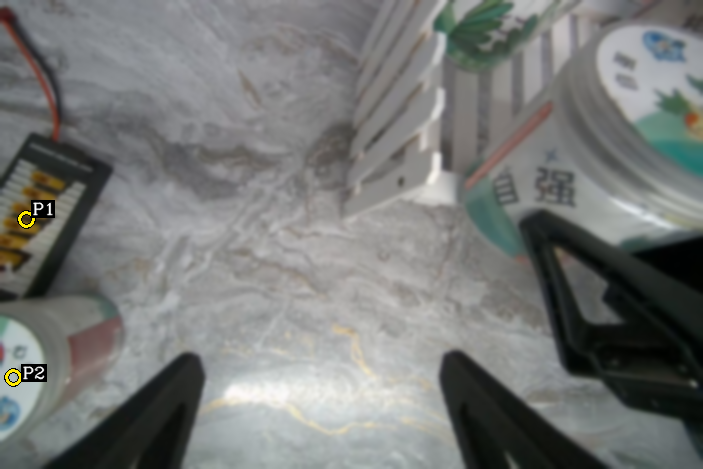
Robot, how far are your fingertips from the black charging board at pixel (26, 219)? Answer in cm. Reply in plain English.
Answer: Straight-line range from the fingertips to the black charging board at pixel (26, 219): 29.7 centimetres.
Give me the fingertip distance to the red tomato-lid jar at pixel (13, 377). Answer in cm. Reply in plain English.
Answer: Distance from the fingertips to the red tomato-lid jar at pixel (13, 377): 20.4 centimetres.
